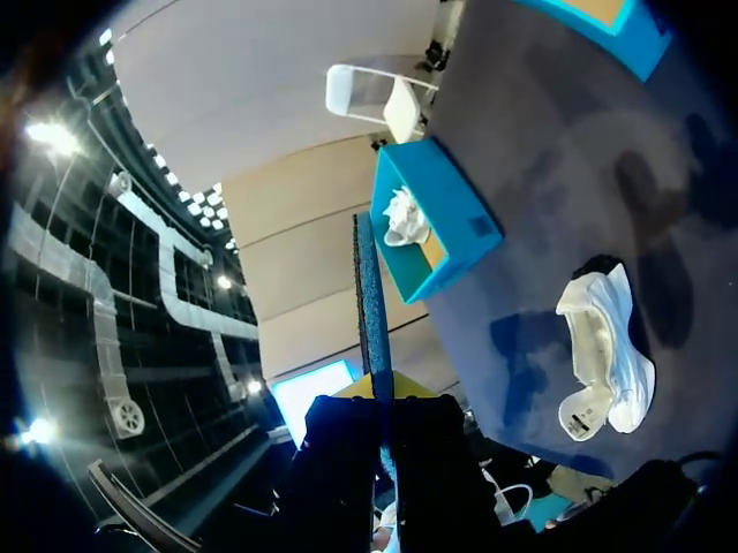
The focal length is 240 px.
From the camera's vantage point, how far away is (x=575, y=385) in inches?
13.53

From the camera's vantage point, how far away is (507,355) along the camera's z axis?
56.0 centimetres

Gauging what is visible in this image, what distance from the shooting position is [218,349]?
460.3 centimetres

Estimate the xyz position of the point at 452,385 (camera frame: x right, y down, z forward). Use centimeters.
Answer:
(62.4, 95.0, 206.3)

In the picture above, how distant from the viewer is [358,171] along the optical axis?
2539mm

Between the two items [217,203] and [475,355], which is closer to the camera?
[475,355]

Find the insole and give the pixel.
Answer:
(370, 300)

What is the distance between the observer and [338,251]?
2.431m

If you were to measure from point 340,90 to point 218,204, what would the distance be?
463.2 cm

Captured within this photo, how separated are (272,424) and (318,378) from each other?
16.231 feet

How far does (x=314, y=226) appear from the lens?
2420 mm

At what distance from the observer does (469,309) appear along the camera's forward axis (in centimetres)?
67.3

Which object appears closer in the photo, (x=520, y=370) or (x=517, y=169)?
(x=517, y=169)

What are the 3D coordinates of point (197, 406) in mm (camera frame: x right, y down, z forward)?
(-3757, 2459, 3303)

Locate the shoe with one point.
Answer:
(605,346)

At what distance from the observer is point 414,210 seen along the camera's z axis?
1.965ft

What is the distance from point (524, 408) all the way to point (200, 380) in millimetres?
5550

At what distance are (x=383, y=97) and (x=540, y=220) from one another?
61.96 inches

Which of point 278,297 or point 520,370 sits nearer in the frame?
point 520,370
